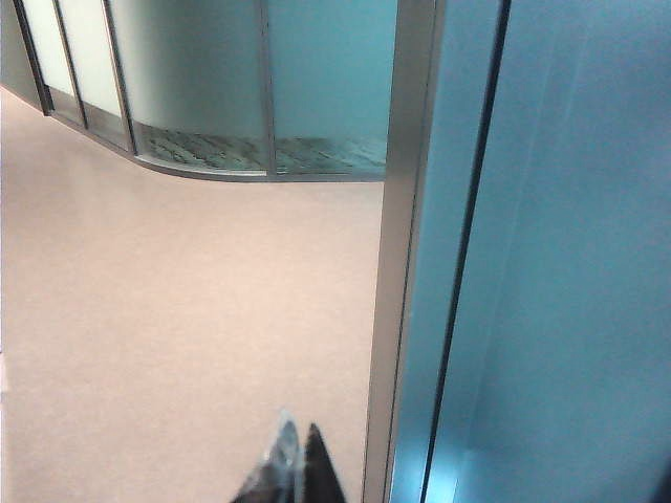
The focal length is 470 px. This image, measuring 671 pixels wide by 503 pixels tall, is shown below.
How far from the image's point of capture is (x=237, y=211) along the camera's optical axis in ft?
7.700

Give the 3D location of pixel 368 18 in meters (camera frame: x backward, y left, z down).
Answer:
(-2.381, -0.120, -1.169)

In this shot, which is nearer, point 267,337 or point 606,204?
point 606,204

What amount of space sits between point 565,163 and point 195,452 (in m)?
1.145

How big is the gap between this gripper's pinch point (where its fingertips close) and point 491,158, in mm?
185

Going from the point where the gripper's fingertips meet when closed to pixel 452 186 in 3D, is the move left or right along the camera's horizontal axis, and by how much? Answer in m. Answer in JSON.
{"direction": "right", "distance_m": 0.064}

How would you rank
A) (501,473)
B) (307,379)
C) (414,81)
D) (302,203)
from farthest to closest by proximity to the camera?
(302,203), (307,379), (501,473), (414,81)

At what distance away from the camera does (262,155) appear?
8.762ft

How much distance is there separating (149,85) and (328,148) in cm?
101.6

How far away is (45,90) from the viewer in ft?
11.167

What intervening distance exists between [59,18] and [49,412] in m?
2.553

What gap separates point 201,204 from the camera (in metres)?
2.395

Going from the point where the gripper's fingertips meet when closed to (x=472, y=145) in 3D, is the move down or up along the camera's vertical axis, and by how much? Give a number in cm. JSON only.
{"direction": "up", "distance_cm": 9.1}

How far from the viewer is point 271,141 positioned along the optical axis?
2632mm

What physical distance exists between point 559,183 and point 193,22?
2487mm

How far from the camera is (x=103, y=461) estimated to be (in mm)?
1120

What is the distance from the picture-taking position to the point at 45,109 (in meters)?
3.471

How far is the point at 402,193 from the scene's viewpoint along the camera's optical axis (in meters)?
0.279

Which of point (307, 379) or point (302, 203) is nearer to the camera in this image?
point (307, 379)

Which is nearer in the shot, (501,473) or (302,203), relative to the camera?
(501,473)

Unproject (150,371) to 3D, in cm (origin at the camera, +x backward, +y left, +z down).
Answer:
(-137.9, 55.9, 34.3)

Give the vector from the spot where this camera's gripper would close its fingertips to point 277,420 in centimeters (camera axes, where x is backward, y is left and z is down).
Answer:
(-114.4, 16.5, 39.9)

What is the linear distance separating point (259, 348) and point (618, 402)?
4.034 ft

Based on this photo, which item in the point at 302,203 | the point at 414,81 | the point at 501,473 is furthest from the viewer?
the point at 302,203

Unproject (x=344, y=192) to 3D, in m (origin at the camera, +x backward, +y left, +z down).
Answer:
(-2.593, 0.000, -0.331)

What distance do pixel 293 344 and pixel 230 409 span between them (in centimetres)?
30.2

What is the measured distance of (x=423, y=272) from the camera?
266 millimetres
